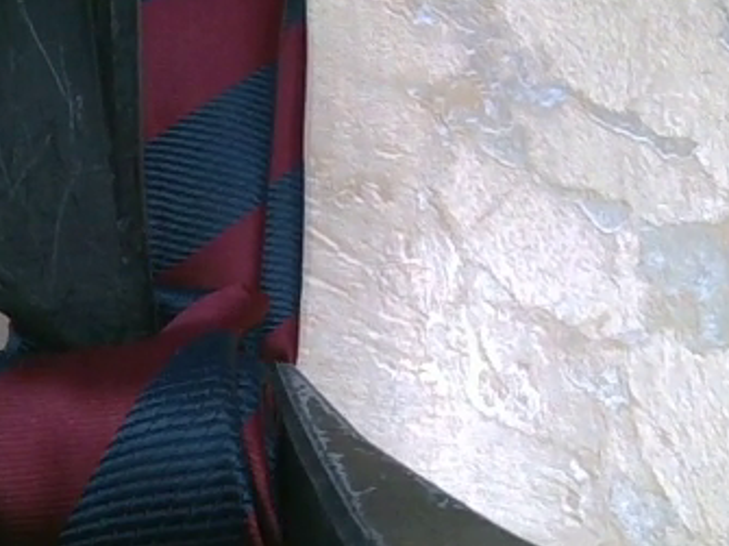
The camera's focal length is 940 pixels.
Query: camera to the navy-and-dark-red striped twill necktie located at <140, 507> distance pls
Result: Close to 0.114 metres.
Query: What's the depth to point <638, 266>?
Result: Point <638, 266> sits about 0.183 metres away.
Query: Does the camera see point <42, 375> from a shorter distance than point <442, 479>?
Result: Yep
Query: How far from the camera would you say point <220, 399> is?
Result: Roughly 0.121 metres from the viewpoint.
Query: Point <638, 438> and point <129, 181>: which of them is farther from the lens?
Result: Probably point <638, 438>.
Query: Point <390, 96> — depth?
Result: It's 0.181 metres away.
